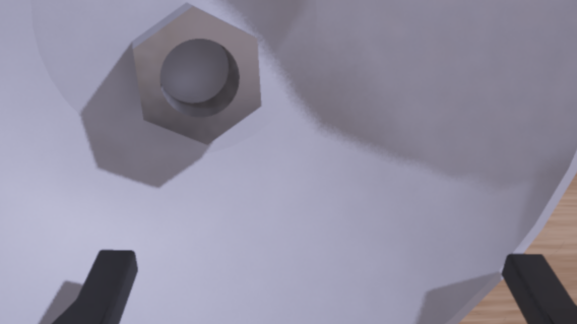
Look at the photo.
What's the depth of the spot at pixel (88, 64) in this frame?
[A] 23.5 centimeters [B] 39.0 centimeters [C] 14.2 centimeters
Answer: C
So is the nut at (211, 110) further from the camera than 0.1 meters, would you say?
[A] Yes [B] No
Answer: A
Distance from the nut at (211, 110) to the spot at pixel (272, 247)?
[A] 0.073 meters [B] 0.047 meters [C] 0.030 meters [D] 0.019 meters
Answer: B
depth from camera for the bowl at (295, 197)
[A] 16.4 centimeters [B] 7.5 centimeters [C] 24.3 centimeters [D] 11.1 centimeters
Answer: A
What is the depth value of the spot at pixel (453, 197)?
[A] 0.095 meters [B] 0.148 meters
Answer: B
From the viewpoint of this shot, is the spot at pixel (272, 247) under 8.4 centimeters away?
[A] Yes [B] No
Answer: B
